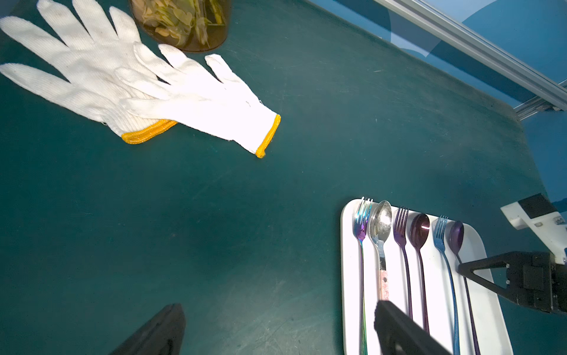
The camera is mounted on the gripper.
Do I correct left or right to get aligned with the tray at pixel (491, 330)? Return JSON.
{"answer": "right"}
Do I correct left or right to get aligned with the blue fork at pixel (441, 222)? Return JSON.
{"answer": "right"}
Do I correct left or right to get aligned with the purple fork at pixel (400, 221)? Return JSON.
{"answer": "right"}
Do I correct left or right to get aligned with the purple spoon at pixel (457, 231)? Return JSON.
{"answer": "right"}
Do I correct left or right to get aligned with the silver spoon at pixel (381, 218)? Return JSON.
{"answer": "right"}
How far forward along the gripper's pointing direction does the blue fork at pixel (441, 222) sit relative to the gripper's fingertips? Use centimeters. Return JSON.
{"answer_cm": 22.0}
